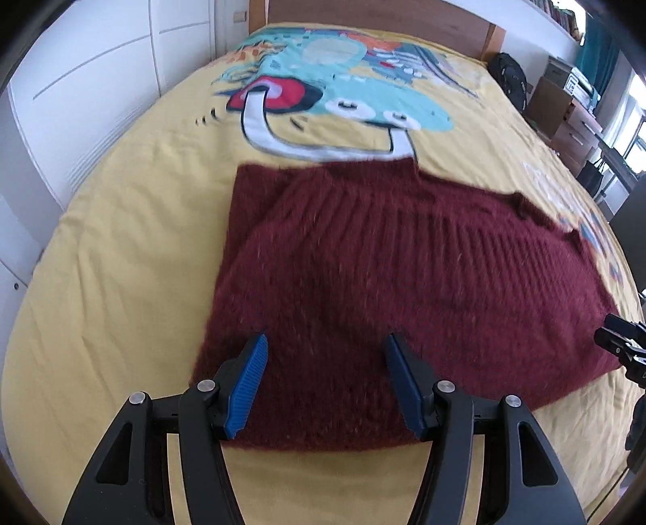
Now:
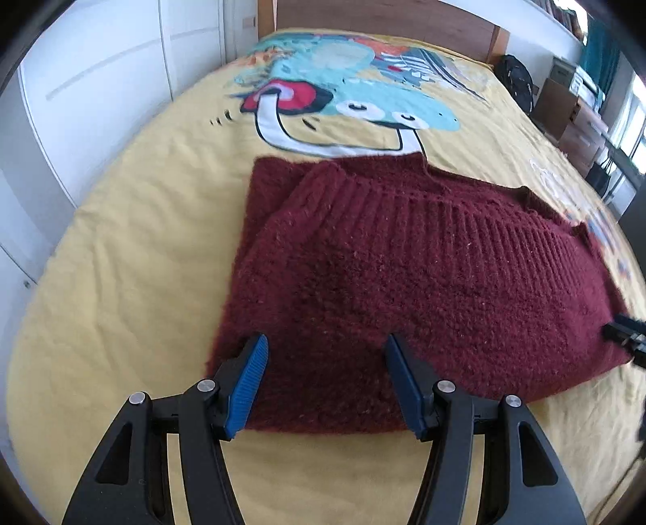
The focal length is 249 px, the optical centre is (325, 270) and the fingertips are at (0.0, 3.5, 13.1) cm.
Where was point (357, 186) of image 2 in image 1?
[344, 195]
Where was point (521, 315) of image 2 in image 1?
[511, 330]
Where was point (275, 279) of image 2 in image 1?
[256, 297]
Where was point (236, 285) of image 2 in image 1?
[216, 304]
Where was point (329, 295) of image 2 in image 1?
[314, 313]
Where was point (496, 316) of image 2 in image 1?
[485, 332]
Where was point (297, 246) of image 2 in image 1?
[280, 261]
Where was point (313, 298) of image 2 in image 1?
[297, 315]
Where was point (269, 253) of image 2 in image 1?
[250, 269]
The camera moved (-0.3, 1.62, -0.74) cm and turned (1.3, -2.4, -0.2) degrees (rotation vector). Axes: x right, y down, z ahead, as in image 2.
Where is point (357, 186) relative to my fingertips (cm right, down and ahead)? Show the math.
Same point in image 1: (344, 195)
Lens distortion: too large to triangulate
Estimated depth ~ 21.2 cm
Right of the camera ~ 2.8 cm
Down from the camera ~ -7.5 cm
From the fingertips = (right, down, depth) - fingertips = (2.8, -7.5, 21.2) - (0.0, 3.5, 13.1) = (2.8, -11.0, 8.1) cm
Between the fingers? no
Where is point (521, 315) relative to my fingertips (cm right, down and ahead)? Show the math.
Same point in image 1: (511, 330)
Lens distortion: too large to triangulate
Estimated depth ~ 14.3 cm
Right of the camera ~ 14.8 cm
Down from the camera ~ 3.5 cm
From the fingertips = (right, down, depth) - fingertips = (14.8, 3.5, 14.3) - (0.0, 3.5, 13.1) = (14.8, 0.0, 1.2) cm
Between the fingers? no
